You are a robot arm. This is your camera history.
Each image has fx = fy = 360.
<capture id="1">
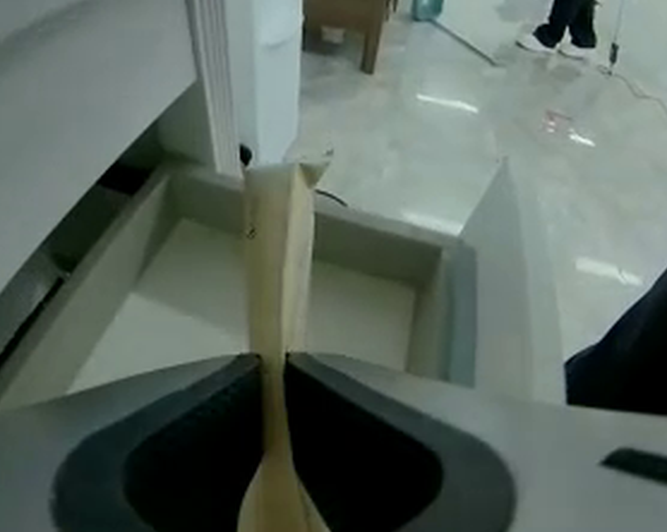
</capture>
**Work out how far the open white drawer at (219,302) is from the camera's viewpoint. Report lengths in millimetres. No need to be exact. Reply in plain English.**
Maybe 257 mm.

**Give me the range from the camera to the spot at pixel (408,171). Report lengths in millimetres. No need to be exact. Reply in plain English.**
Its depth is about 1165 mm.

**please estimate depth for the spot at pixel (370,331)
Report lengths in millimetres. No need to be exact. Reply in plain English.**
That's 270 mm.

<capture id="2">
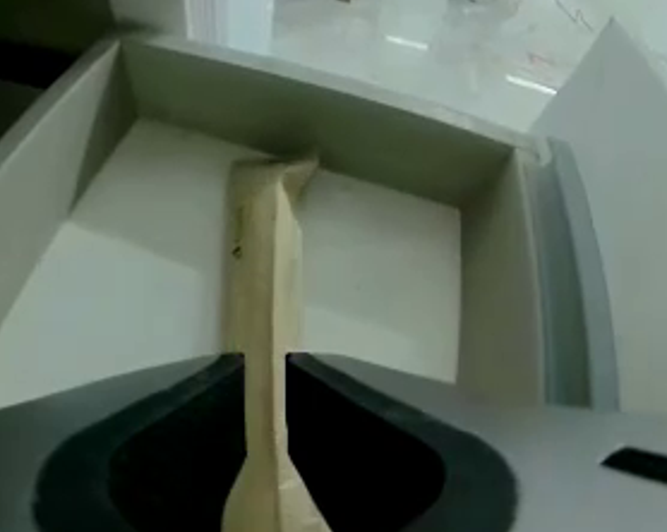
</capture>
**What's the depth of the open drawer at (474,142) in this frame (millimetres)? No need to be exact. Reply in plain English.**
170 mm, roughly.

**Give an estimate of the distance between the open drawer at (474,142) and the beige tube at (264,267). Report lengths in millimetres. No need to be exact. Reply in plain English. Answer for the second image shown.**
Roughly 118 mm in a straight line.

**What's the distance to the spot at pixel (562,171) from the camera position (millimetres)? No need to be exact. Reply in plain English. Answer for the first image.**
Depth: 1306 mm.

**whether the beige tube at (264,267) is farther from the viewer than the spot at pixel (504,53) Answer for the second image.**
no

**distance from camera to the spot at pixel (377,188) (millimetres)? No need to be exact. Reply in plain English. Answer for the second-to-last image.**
It's roughly 1104 mm from the lens.

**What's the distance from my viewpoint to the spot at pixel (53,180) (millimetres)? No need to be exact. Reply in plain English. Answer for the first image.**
116 mm or so.

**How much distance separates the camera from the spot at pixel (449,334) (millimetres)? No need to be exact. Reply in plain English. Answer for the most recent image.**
Close to 184 mm.

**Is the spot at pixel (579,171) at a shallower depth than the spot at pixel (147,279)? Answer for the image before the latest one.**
no

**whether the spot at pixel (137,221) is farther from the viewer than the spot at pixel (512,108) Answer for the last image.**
no

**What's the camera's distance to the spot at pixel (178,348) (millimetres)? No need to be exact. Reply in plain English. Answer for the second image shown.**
145 mm.

